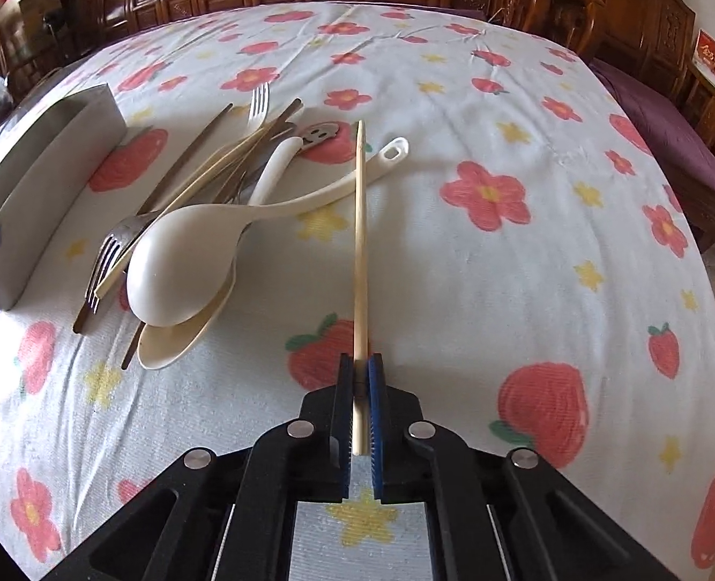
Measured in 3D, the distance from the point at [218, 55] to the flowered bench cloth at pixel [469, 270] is 38.9 centimetres.
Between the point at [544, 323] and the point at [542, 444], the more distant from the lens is the point at [544, 323].
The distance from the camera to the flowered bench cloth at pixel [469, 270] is 15.3 centimetres.
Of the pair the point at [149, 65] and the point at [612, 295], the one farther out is the point at [149, 65].
